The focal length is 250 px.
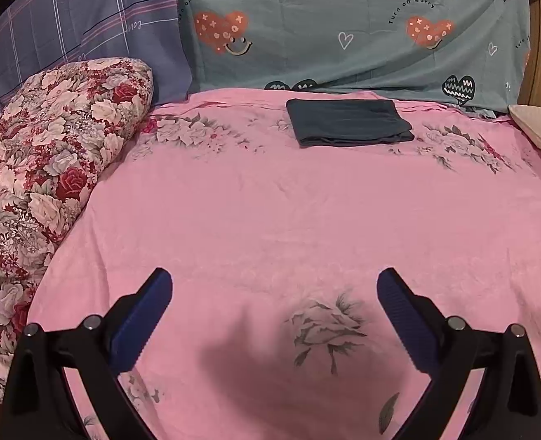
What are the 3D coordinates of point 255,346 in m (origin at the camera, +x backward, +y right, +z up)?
(-0.212, -0.014, -0.116)

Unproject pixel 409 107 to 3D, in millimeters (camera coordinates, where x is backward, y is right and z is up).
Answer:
(-561, 376, 295)

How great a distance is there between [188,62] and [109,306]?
612 millimetres

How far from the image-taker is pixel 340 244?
0.296 meters

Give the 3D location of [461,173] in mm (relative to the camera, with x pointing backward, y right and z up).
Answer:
(-382, 367, 80)

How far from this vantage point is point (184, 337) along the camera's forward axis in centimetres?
21.8

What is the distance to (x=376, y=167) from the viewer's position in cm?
40.3

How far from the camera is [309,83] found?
60.2cm

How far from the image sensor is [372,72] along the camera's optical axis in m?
0.573

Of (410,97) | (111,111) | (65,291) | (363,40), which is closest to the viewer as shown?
(65,291)

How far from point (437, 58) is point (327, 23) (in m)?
0.353

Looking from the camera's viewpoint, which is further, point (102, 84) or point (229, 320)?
point (102, 84)

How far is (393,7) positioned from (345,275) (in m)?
0.691

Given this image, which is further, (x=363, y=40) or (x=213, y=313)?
(x=363, y=40)

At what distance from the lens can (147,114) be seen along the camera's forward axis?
59.2cm

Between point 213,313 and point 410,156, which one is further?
point 410,156

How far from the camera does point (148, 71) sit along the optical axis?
53.4cm

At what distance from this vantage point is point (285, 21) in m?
0.501

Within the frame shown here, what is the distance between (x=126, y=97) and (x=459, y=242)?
2.290 ft

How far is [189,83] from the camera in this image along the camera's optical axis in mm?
582

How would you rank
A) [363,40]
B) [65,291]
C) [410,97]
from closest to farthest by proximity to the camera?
[65,291] < [363,40] < [410,97]

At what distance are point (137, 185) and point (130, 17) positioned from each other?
0.527 metres

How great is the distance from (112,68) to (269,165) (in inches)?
19.19
